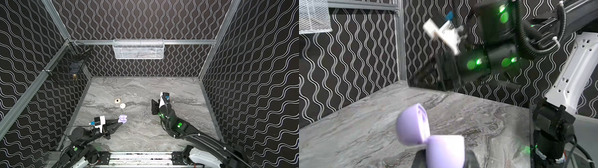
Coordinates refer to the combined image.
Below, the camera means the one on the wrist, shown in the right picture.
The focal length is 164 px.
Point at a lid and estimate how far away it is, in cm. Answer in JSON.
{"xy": [413, 123], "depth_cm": 8.9}
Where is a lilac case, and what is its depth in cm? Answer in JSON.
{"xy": [446, 166], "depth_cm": 7.6}
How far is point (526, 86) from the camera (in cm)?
74.2
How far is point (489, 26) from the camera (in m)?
0.261
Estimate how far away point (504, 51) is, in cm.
27.9
